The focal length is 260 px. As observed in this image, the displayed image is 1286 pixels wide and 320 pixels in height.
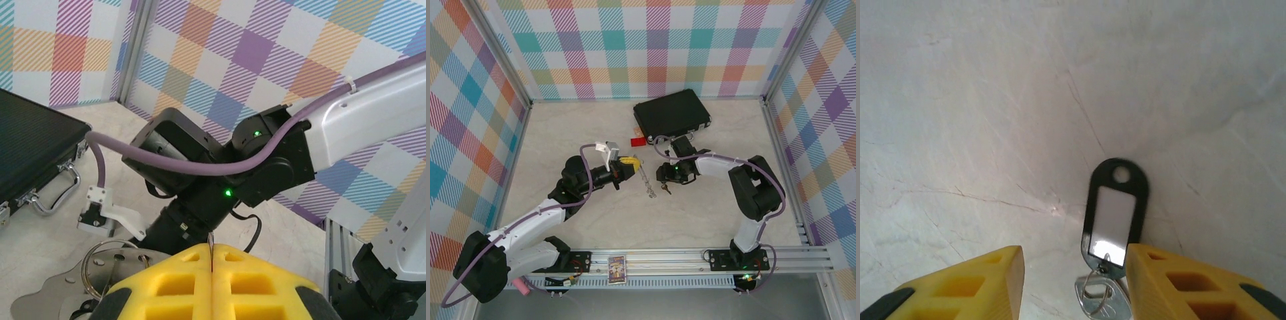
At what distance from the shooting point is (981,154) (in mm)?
131

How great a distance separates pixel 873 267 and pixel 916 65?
7.74 inches

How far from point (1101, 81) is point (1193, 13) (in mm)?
33

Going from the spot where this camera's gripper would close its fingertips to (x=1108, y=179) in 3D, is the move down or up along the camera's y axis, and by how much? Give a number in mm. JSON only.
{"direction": "up", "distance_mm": 28}

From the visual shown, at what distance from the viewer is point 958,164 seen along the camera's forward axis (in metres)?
0.14

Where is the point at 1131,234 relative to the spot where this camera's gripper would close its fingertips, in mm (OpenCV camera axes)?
(22, -8, 4)

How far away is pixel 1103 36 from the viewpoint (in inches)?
3.47

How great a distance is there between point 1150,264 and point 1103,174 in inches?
1.44

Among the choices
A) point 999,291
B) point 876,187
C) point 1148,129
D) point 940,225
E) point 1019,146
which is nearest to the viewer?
point 999,291

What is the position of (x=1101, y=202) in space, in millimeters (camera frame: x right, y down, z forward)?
(12, 16, 102)

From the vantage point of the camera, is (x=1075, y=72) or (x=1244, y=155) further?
(x=1075, y=72)

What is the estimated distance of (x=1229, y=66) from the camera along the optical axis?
0.237ft

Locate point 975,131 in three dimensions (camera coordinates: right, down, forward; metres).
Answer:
(-0.046, -0.014, 0.129)

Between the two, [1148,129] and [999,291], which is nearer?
[999,291]

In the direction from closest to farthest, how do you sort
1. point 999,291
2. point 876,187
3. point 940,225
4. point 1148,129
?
point 999,291, point 1148,129, point 940,225, point 876,187

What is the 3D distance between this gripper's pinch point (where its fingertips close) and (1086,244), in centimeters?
1.8

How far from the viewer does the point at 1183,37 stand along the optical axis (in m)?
0.08

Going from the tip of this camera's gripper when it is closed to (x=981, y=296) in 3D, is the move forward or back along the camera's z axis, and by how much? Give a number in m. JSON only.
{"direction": "back", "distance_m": 0.032}

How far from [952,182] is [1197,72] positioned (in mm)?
132

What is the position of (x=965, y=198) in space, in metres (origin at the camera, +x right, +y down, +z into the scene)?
(-0.058, 0.021, 0.145)

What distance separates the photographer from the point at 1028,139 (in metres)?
0.11

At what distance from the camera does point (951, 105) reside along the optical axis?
0.442 feet

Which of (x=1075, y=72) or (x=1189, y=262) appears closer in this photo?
(x=1189, y=262)

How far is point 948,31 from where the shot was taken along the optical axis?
0.410 ft

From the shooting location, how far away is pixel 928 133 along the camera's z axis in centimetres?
15.0

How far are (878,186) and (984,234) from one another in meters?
0.11
